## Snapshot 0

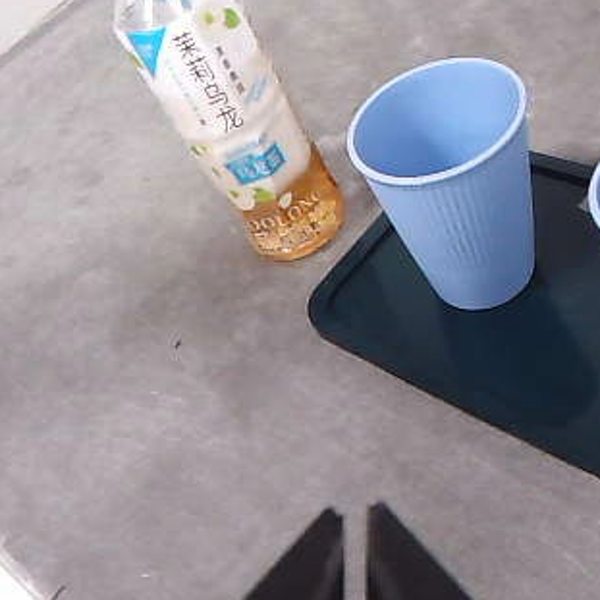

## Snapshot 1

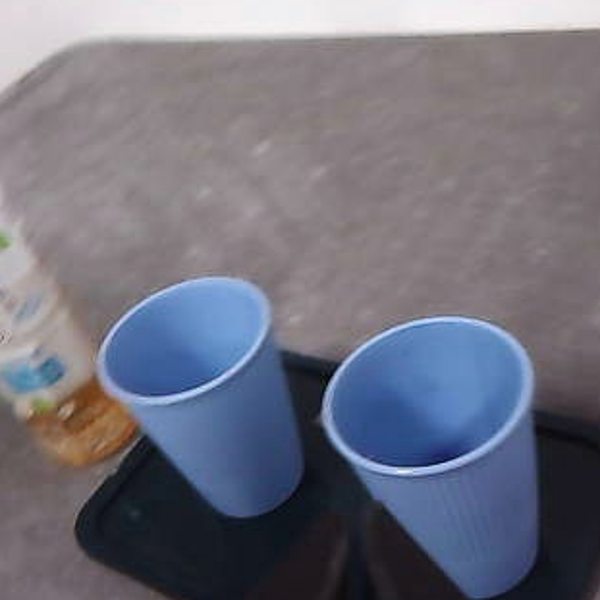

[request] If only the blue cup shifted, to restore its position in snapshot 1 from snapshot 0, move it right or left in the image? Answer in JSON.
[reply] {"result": "left"}
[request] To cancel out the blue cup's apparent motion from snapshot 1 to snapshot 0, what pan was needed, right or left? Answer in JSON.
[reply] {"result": "right"}
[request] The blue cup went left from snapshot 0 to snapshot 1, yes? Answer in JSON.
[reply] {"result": "yes"}
